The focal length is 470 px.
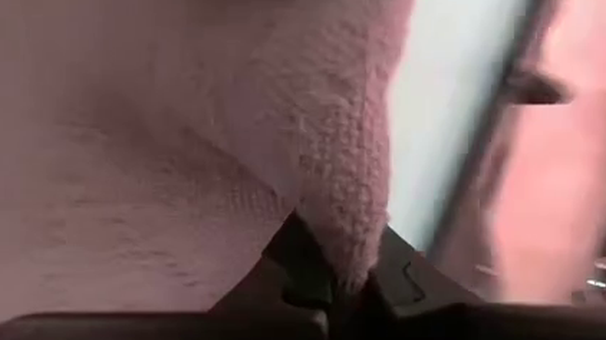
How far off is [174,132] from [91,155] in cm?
4.3

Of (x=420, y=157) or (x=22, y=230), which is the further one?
(x=420, y=157)

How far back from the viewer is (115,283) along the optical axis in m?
0.24

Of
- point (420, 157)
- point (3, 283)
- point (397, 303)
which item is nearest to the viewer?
point (397, 303)

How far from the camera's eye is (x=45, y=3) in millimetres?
201

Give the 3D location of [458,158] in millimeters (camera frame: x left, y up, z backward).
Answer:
(-126, 10, -385)

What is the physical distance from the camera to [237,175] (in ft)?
0.87

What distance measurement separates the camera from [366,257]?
0.08m

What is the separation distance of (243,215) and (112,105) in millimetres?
97

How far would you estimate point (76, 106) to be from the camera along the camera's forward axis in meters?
0.21

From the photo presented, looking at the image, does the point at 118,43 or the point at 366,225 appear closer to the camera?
the point at 366,225

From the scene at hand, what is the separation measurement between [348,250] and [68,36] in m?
0.19

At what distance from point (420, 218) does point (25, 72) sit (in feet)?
0.93

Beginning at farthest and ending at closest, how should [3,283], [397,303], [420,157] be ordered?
[420,157], [3,283], [397,303]

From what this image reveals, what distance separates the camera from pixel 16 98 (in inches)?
7.97

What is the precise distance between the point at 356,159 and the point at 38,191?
17.9 centimetres

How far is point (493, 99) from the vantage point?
1.327ft

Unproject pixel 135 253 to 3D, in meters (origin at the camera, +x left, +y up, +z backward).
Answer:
(0.087, -0.043, -0.241)

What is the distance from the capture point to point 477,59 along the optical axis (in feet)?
1.27

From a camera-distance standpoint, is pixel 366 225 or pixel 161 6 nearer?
pixel 366 225

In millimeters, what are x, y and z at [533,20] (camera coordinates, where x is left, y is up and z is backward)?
(-211, 137, -428)

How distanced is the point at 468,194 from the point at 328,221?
1.098 feet

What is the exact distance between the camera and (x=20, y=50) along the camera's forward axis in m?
0.20
